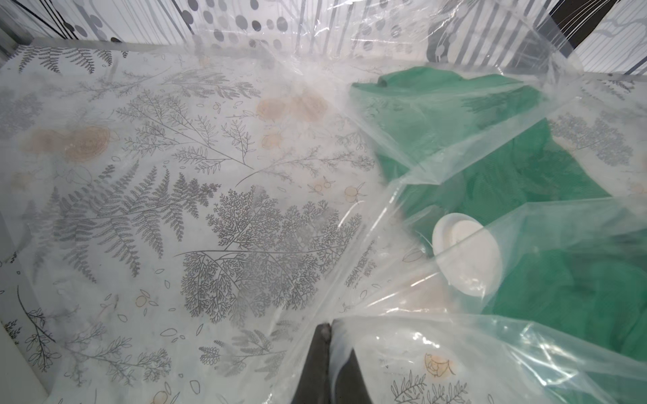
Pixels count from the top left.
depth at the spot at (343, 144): 228 millimeters.
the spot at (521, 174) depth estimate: 201 millimeters.
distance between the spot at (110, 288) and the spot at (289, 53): 284 millimeters.
